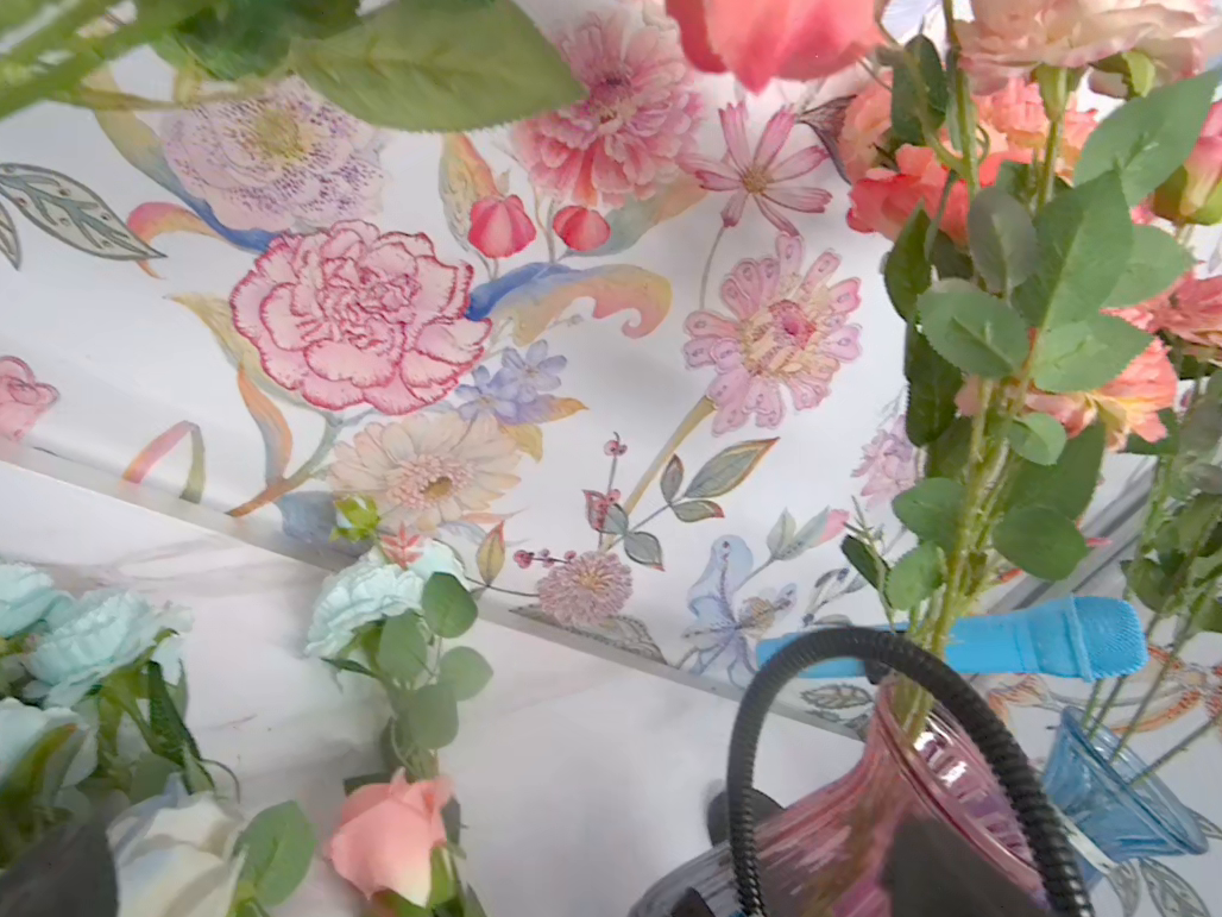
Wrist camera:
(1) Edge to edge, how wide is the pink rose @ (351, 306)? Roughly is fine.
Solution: Around 5 inches.
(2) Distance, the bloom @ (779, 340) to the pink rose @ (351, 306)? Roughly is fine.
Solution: Around 12 inches.
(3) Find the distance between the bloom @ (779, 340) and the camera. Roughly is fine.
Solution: Around 23 inches.
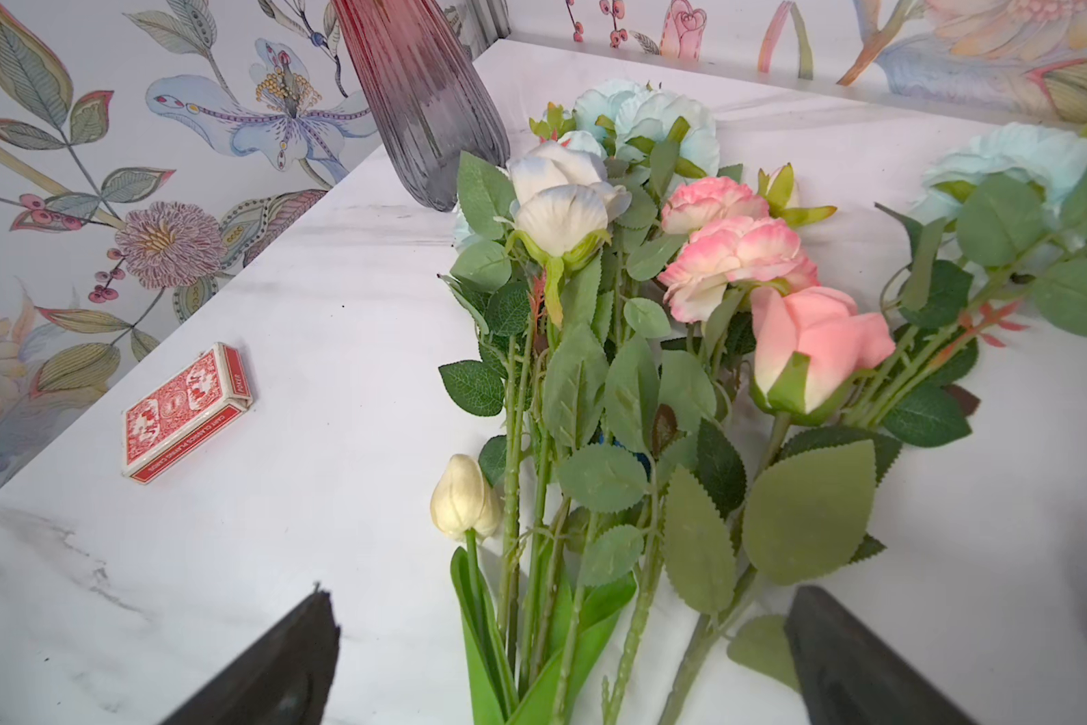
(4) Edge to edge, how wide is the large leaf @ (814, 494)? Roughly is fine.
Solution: Around 2 inches.
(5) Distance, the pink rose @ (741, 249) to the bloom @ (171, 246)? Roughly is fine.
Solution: Around 22 inches.
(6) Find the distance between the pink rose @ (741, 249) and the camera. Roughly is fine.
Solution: Around 9 inches.
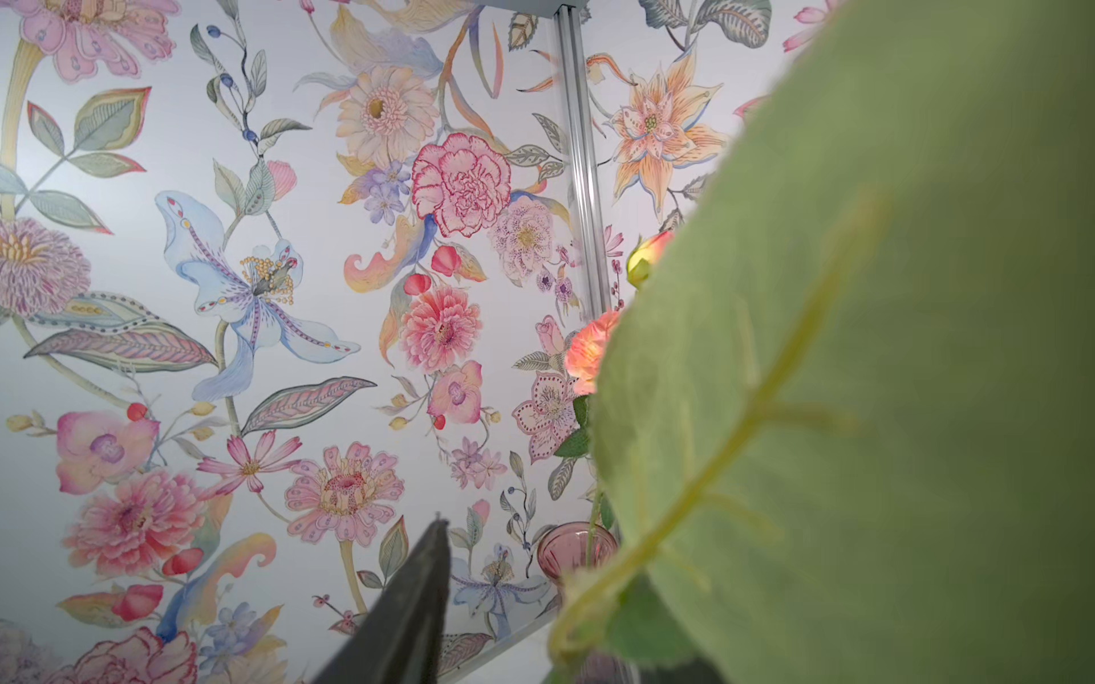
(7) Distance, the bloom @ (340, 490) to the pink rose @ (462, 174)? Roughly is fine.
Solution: Around 18 inches.
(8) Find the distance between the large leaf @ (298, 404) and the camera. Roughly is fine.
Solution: Around 20 inches.
